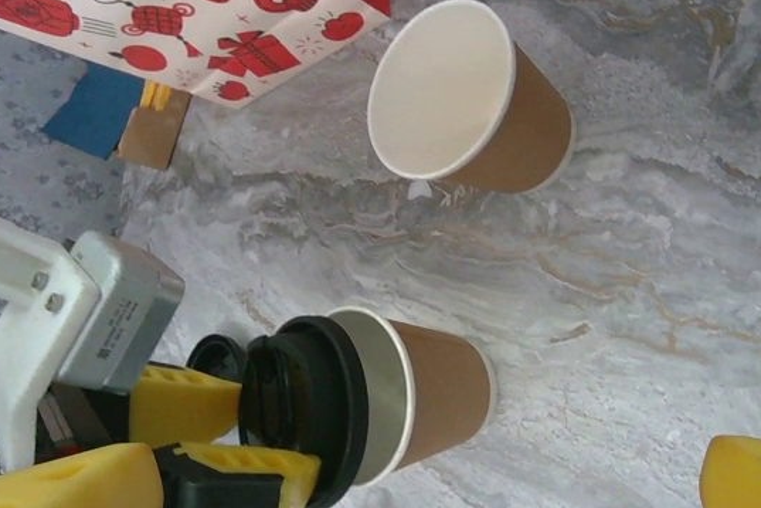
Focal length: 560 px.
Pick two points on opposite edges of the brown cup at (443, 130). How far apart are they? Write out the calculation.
Real span ≈ 8.2 cm
Opposite edges: (393, 171), (530, 61)
Span in the image = √((530 − 393)² + (171 − 61)²) = 176 px
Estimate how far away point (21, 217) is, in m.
0.685
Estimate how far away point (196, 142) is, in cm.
61.0
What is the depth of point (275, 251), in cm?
48.6
